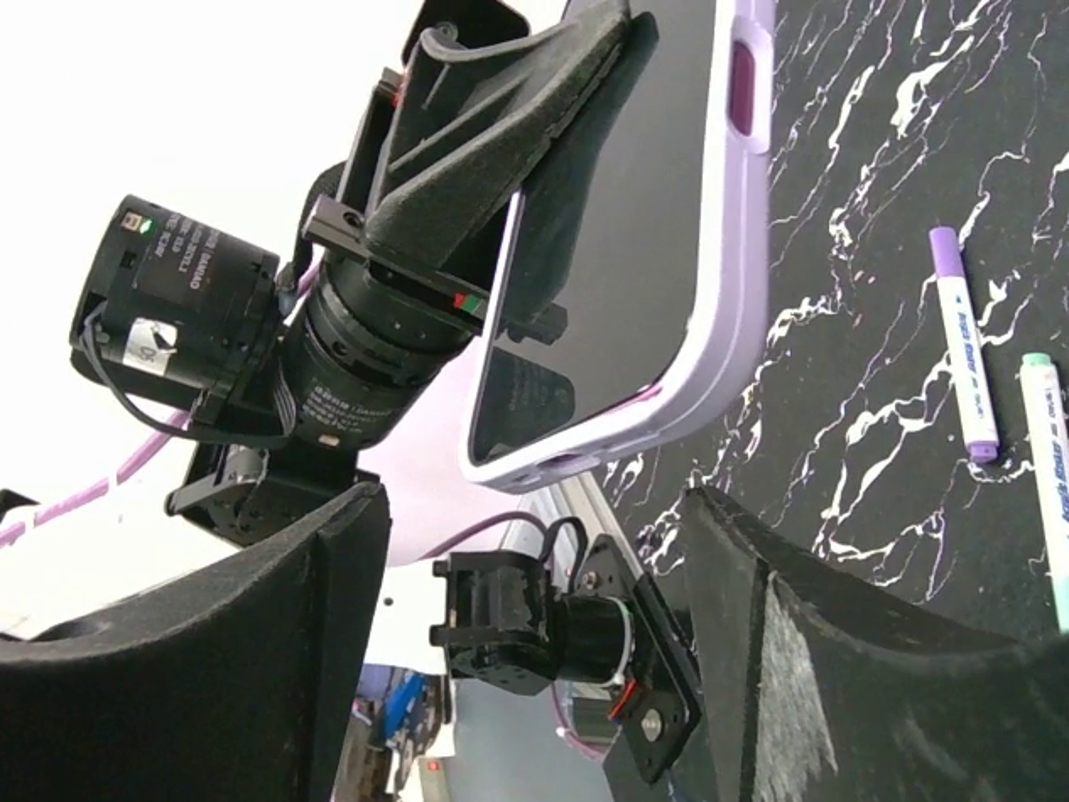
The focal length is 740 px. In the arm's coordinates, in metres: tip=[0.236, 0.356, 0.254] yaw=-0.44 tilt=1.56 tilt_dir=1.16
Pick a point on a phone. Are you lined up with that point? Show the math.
Phone: pixel (625, 316)
Going straight down, the gripper lands at: (531, 499)
Offset right in the picture ≈ 0.053 m
Offset up in the picture ≈ 0.001 m
Picture right, in the arm's axes = (cos(yaw), sin(yaw)) = (cos(-0.44), sin(-0.44)) = (0.905, -0.426)
Picture up, in the arm's axes = (-sin(yaw), cos(yaw)) = (0.426, 0.905)
Move = offset right · picture right + offset up · picture up = 0.053 · (0.905, -0.426) + 0.001 · (0.426, 0.905) = (0.048, -0.022) m
New position = tip + move = (0.236, 0.356) + (0.048, -0.022) = (0.284, 0.334) m
Distance to move = √(0.048² + (-0.022)²) = 0.053 m
Lined up (within 0.02 m)? 0.053 ≥ 0.02, so no
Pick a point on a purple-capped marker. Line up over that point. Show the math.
Purple-capped marker: pixel (960, 319)
Going straight down, the gripper lands at: (531, 499)
Offset right in the picture ≈ -0.015 m (as if seen from straight overhead; perspective puts the point's pixel right of the landing spot)
Offset up in the picture ≈ 0.163 m
Picture right, in the arm's axes = (cos(yaw), sin(yaw)) = (cos(-0.44), sin(-0.44)) = (0.905, -0.426)
Picture up, in the arm's axes = (-sin(yaw), cos(yaw)) = (0.426, 0.905)
Move = offset right · picture right + offset up · picture up = -0.015 · (0.905, -0.426) + 0.163 · (0.426, 0.905) = (0.056, 0.154) m
New position = tip + move = (0.236, 0.356) + (0.056, 0.154) = (0.292, 0.510) m
Distance to move = √(0.056² + 0.154²) = 0.164 m
Lined up before moving (within 0.02 m)? 0.164 ≥ 0.02, so no
